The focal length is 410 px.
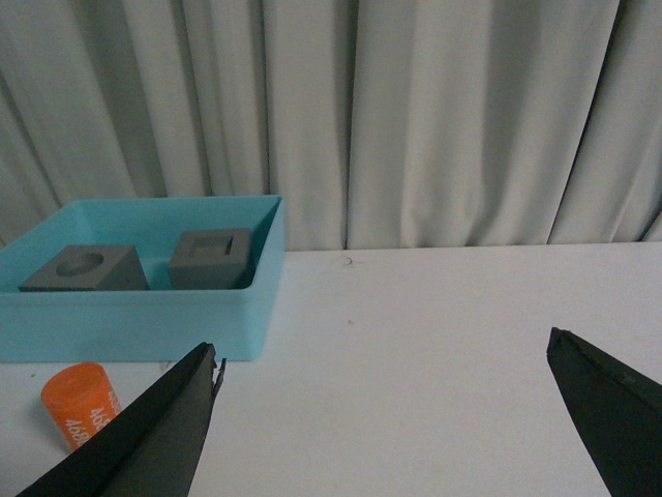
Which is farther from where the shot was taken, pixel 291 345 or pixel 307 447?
pixel 291 345

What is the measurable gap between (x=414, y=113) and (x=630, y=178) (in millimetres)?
338

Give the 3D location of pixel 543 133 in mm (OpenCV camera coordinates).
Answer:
(287, -163, 554)

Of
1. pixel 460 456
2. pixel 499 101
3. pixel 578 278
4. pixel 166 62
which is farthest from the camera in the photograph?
pixel 578 278

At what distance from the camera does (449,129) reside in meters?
0.567

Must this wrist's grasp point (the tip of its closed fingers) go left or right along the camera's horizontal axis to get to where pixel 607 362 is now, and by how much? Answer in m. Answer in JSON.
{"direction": "right", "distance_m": 0.049}

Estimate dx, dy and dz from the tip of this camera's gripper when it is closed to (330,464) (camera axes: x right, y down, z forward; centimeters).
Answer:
(-0.9, 16.1, 25.5)

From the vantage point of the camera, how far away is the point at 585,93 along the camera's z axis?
51.8 centimetres

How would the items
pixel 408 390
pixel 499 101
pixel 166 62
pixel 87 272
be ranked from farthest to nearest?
pixel 499 101 → pixel 166 62 → pixel 87 272 → pixel 408 390

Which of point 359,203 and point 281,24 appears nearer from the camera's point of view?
point 281,24

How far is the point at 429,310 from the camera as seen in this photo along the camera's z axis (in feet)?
1.753

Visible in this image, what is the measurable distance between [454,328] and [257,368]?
0.240m

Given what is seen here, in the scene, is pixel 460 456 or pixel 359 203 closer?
pixel 460 456

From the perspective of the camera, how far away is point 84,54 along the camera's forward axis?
0.517 metres

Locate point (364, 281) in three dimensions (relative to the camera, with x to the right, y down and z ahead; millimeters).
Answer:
(47, 40, 594)

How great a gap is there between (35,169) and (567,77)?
73.8 centimetres

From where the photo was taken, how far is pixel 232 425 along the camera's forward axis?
393 mm

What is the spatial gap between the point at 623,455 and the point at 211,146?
57.2cm

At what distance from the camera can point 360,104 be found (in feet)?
1.733

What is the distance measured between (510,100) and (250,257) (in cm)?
39.8

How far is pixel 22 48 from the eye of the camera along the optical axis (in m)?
0.498

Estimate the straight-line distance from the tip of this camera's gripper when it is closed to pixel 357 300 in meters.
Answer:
0.458

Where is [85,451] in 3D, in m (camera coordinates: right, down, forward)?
(-0.040, 0.032, 0.066)

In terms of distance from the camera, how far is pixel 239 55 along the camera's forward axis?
1.631ft

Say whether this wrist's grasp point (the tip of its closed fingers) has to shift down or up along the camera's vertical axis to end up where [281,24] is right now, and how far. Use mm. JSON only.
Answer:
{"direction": "up", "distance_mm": 290}

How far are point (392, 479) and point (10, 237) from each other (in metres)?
0.685

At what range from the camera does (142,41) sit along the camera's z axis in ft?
1.599
